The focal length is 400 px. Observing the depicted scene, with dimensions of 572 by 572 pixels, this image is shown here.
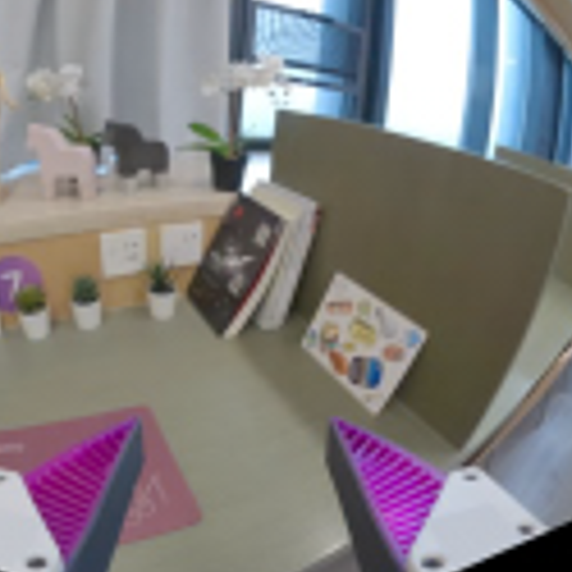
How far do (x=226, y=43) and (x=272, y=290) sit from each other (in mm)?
753

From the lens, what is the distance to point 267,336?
0.754m

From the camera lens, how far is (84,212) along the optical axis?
2.115 ft

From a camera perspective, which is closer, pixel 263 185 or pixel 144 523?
pixel 144 523

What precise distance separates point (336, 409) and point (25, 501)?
22.12 inches

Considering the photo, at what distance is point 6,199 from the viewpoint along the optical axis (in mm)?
671

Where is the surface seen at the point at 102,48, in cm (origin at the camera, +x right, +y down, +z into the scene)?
(-43.8, -59.7, 79.3)

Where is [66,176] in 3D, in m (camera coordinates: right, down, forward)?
(-0.423, -0.214, 0.676)

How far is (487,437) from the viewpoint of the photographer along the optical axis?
1.879 ft

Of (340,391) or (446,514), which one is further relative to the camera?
(340,391)

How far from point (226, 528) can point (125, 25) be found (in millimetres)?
1133

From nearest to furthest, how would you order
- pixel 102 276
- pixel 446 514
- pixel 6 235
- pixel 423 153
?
pixel 446 514
pixel 423 153
pixel 6 235
pixel 102 276

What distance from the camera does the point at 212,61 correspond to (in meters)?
1.005

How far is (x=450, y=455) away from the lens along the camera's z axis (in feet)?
1.735

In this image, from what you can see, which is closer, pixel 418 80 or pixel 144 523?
pixel 144 523

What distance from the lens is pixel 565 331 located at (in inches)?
34.71

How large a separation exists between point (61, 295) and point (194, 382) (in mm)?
320

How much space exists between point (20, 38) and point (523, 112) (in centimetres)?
318.4

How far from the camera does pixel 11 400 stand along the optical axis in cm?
49.0

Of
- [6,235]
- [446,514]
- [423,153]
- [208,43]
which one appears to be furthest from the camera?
[208,43]

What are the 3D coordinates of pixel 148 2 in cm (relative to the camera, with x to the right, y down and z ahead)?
(-34.9, -78.1, 84.7)

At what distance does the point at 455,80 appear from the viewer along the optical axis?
6.219 ft

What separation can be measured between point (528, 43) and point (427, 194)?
301.2 centimetres
